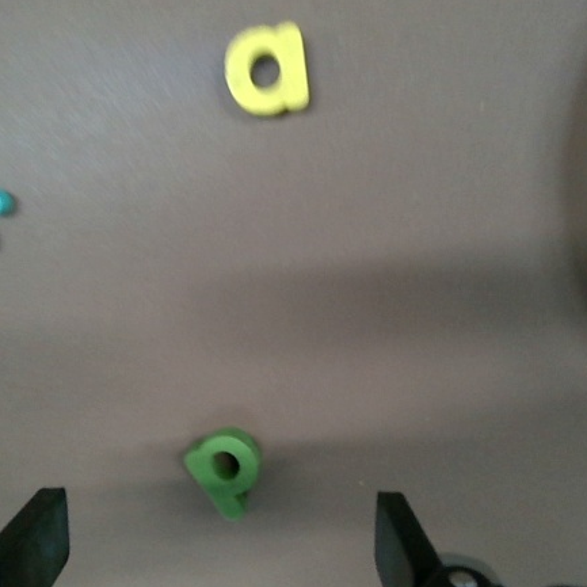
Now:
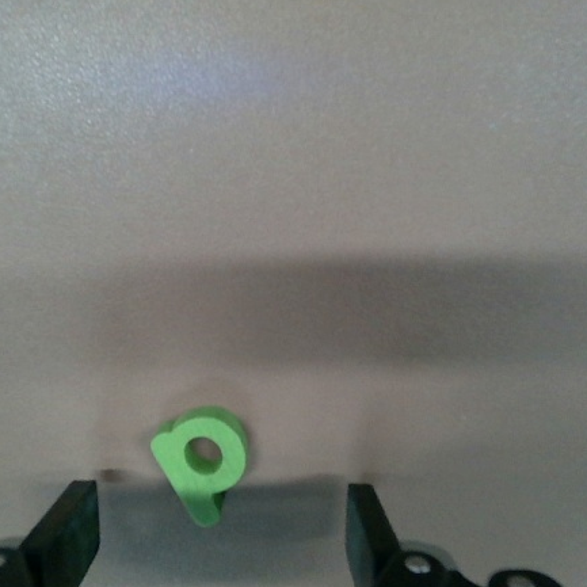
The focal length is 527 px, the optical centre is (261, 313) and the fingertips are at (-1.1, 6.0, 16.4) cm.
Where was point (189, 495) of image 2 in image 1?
[217, 497]
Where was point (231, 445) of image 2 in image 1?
[245, 456]
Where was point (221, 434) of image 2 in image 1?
[237, 448]
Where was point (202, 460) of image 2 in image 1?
[225, 468]
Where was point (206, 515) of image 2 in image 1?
[232, 513]
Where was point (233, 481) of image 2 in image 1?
[250, 484]
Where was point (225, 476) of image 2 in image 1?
[244, 481]
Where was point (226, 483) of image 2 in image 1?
[245, 486]
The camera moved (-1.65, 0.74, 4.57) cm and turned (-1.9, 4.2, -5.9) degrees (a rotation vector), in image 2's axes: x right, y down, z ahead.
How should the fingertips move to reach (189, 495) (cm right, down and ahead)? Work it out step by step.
Same point in image 1: (217, 497)
Lens distortion: small
With the camera's turn undone = (217, 497) rotated by (1.9, -4.2, 5.9) degrees = (161, 472)
Disparity in x = 161 - 189 = -28 px
Pixels from centre = 161 - 261 = -100 px
Depth = (focal length × move right - pixels from centre × move ahead) / disparity = (527 × (-1.65) - (-100) × 4.57) / (-28) = (-869.55 - (-457)) / (-28) = -412.55 / (-28) = 14.7 cm
Right of the camera = (x - centre x) × depth / focal length = (189 - 261) × 14.7 / 527 = -2.0 cm
Down from the camera = (y - centre y) × depth / focal length = (495 - 313) × 14.7 / 527 = 5.1 cm
Offset = (right, down, depth) - fingertips = (-2.0, 5.1, 14.7) - (-1.1, 6.0, 16.4) = (-0.9, -0.9, -1.7) cm
Would the fingertips close on that exact spot? maybe
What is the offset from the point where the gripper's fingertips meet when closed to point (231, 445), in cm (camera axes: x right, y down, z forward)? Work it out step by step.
Same point in image 1: (245, 456)
Lens distortion: small
With the camera's turn undone = (245, 456) rotated by (1.9, -4.2, 5.9) degrees = (193, 434)
Disparity in x = 193 - 231 = -38 px
Pixels from centre = 193 - 261 = -68 px
Depth = (focal length × move right - pixels from centre × move ahead) / disparity = (527 × (-1.65) - (-68) × 4.57) / (-38) = (-869.55 - (-310.76)) / (-38) = -558.79 / (-38) = 14.7 cm
Right of the camera = (x - centre x) × depth / focal length = (231 - 261) × 14.7 / 527 = -0.8 cm
Down from the camera = (y - centre y) × depth / focal length = (445 - 313) × 14.7 / 527 = 3.7 cm
Offset = (right, down, depth) - fingertips = (-0.8, 3.7, 14.7) - (-1.1, 6.0, 16.4) = (0.3, -2.3, -1.7) cm
Would the fingertips close on that exact spot? no
